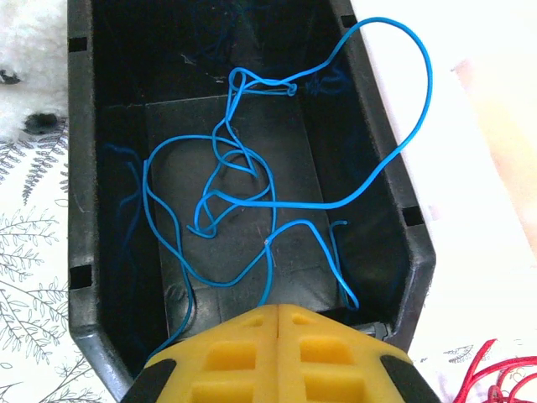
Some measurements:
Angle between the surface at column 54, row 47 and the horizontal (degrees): 89
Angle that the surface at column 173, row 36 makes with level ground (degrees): 89
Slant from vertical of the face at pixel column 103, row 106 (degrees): 0
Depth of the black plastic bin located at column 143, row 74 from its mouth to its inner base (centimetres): 8
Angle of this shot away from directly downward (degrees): 17
